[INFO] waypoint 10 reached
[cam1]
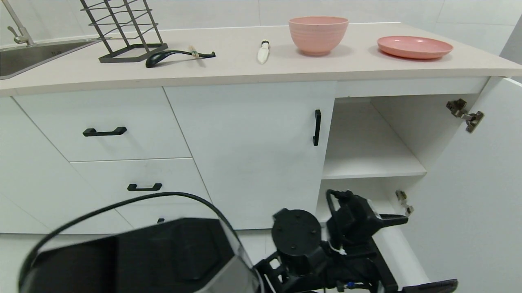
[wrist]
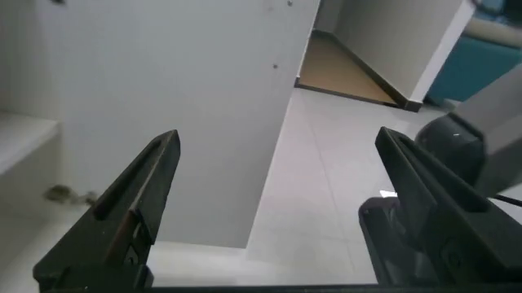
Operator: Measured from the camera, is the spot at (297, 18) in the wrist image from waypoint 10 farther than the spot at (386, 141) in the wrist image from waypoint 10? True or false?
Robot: True
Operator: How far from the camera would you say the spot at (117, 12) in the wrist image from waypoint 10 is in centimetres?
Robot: It's roughly 38.2 cm from the lens.
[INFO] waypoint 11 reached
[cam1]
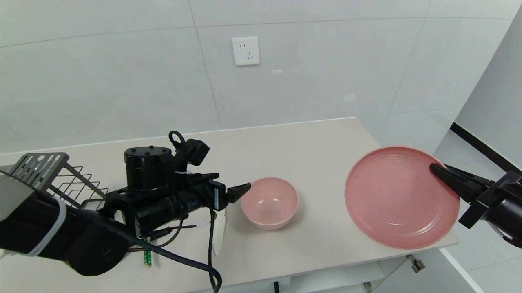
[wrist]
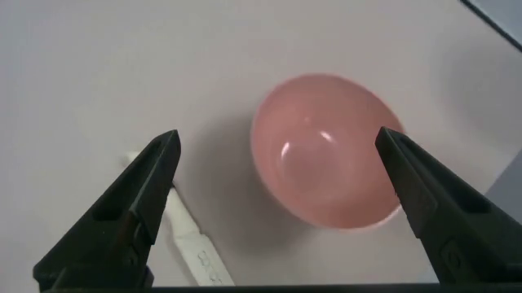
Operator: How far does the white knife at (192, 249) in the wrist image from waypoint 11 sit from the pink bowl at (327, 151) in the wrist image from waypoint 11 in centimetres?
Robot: Straight line: 17.2 cm.
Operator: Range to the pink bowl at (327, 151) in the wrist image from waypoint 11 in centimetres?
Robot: 29.6 cm from the camera.
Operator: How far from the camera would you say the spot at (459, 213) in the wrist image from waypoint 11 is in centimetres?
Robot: Approximately 7.4 cm.
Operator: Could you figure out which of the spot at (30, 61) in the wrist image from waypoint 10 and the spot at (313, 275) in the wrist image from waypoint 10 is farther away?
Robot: The farther one is the spot at (313, 275) in the wrist image from waypoint 10.
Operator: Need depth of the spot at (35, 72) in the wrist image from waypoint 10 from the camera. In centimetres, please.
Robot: 40.7 cm, roughly.
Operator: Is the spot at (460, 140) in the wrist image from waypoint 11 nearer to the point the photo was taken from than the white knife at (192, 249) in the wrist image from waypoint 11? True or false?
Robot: False
